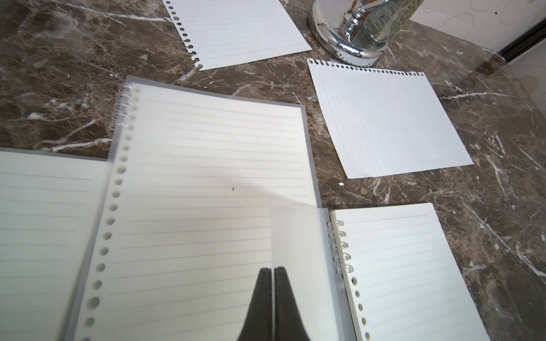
[INFO] TCP to the lined notebook near (410, 300) along tool axis (mm): 49
[INFO] the lined page near (393, 134) along-axis distance ahead of gripper (mm): 203
[INFO] in-plane offset from the gripper axis to the lined page near (393, 134) (mm; positive means right and down): 176, -7
